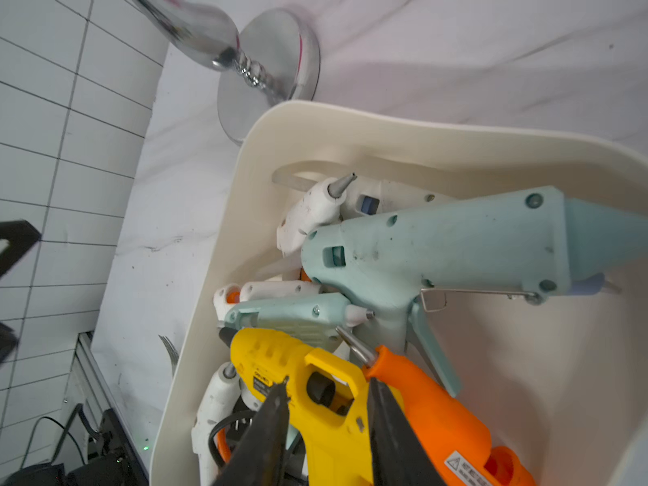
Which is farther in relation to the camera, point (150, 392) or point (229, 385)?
point (150, 392)

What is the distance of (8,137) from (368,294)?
0.597 meters

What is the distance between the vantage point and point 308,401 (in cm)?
13.5

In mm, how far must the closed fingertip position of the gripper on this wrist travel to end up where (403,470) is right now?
39

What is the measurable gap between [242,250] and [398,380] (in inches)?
6.88

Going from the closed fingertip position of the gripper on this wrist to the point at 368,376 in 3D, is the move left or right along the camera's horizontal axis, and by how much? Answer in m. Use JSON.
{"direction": "right", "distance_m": 0.020}

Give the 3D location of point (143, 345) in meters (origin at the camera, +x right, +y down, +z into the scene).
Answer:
(-0.285, 0.151, 0.438)

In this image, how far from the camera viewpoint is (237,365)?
0.168 m

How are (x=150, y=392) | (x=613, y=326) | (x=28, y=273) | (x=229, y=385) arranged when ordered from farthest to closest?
(x=28, y=273), (x=150, y=392), (x=229, y=385), (x=613, y=326)

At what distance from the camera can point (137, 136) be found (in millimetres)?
522

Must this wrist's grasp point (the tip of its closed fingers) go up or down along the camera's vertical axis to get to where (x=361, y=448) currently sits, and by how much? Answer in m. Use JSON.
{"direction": "down", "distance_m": 0.031}

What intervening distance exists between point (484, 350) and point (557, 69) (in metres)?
0.181

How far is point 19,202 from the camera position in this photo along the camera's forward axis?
0.452 meters

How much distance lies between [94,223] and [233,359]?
0.537 m

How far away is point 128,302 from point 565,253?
58.7 cm

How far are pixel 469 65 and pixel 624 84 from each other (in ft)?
0.301

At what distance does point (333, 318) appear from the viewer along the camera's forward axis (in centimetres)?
15.5

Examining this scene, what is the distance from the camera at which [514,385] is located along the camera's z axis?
17.2cm

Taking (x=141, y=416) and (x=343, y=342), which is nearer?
(x=343, y=342)

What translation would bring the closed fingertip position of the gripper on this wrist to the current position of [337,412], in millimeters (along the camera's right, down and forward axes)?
(4, 28, 41)

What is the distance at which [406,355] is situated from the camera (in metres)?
0.158

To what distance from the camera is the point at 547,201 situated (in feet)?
0.342

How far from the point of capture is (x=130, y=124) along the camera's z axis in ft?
1.666

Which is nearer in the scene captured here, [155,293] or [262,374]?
[262,374]

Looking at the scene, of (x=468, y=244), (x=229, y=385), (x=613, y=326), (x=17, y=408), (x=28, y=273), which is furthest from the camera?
(x=17, y=408)

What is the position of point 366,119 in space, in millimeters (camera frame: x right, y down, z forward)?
(25, -68, 160)

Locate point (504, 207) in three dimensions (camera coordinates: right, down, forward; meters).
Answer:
(0.076, -0.014, 0.112)
